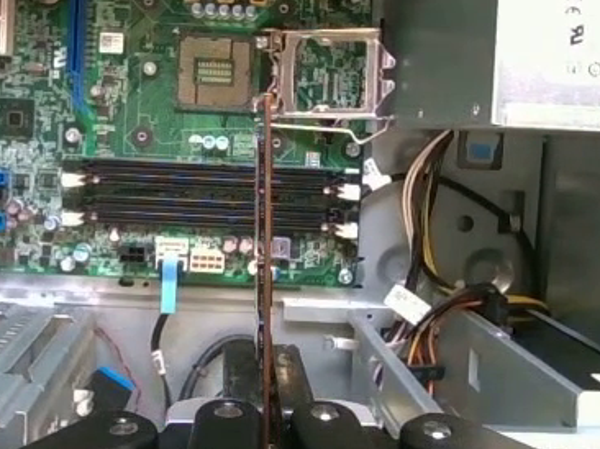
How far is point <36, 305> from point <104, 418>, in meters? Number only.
0.274
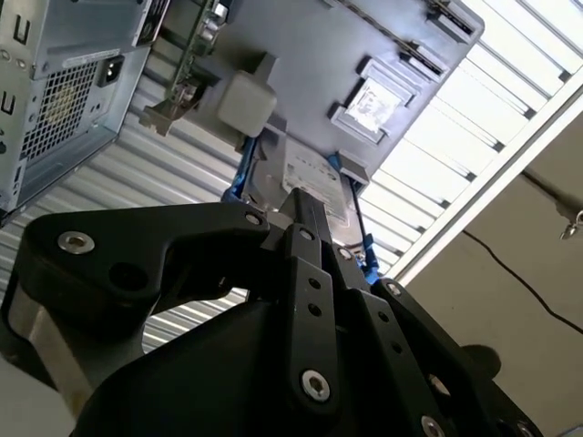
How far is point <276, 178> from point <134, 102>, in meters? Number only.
0.182
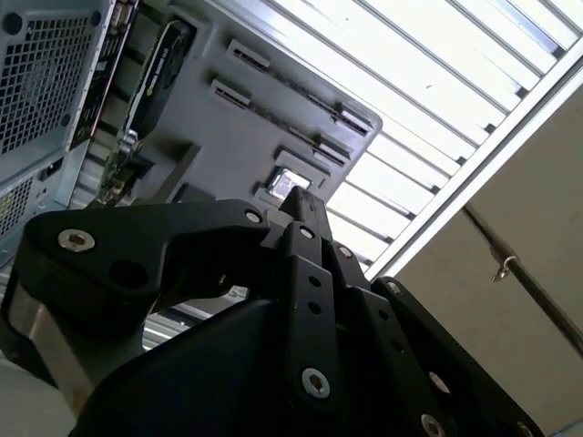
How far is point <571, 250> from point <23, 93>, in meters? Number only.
1.687
